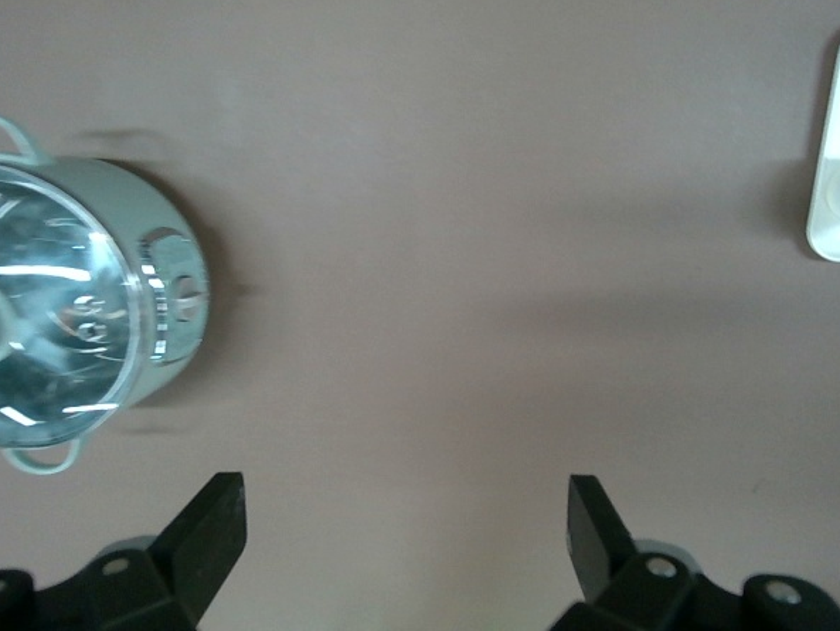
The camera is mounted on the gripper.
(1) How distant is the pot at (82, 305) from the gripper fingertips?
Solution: Something like 445 mm.
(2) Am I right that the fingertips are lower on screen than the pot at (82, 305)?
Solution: Yes.
